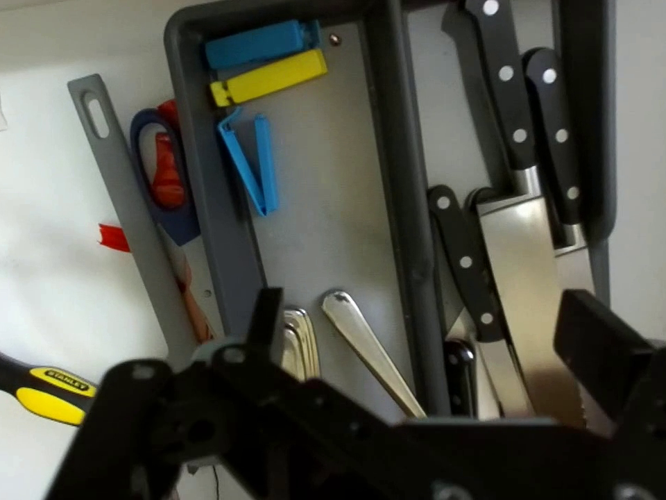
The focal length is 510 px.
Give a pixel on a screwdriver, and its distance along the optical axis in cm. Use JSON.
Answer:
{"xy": [30, 386], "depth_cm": 32.0}

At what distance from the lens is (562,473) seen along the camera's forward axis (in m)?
0.084

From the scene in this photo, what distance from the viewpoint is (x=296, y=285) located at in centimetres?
32.2

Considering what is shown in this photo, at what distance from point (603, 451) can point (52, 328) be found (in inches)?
13.49

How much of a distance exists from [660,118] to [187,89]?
270 mm

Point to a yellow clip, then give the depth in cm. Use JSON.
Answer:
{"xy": [270, 76], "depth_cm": 27.7}

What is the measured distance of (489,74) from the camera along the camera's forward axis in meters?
0.267

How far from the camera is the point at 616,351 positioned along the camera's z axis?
0.129 meters

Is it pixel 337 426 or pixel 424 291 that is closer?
pixel 337 426

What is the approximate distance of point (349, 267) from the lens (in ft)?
1.053

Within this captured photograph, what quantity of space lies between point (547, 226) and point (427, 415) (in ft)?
0.493

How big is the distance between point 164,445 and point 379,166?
22.8 centimetres

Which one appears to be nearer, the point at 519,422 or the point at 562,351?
the point at 519,422

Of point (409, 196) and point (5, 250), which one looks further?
point (5, 250)

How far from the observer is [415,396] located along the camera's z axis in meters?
0.348

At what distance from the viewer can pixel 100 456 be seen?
8.3cm

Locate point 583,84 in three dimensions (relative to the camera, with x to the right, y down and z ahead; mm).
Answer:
(136, -90, 281)

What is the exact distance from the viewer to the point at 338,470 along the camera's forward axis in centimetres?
7.9

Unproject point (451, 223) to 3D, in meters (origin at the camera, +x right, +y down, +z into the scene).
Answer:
(0.070, -0.016, 0.304)
